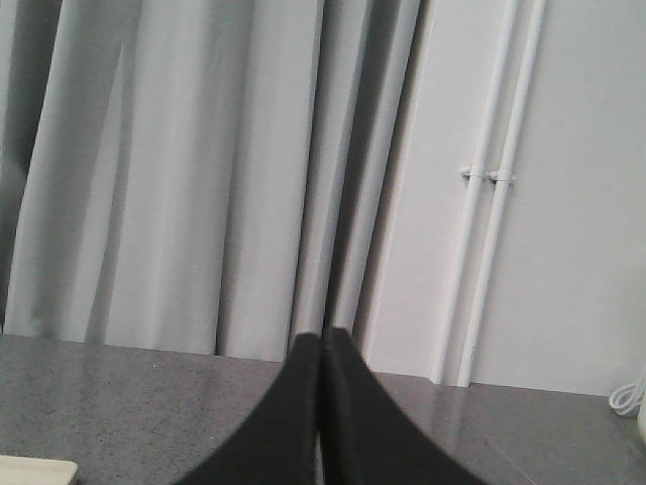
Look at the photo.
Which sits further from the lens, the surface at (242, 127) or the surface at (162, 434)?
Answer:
surface at (242, 127)
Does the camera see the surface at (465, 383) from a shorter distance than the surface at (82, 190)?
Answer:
No
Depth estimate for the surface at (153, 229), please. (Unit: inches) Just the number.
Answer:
29.0
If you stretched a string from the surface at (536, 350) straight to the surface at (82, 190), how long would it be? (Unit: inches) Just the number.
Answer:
30.6
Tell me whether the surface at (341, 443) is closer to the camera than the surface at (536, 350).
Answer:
Yes
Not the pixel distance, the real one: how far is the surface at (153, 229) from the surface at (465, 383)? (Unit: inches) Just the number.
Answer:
22.1
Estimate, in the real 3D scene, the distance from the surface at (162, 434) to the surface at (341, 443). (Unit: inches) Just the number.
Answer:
19.6
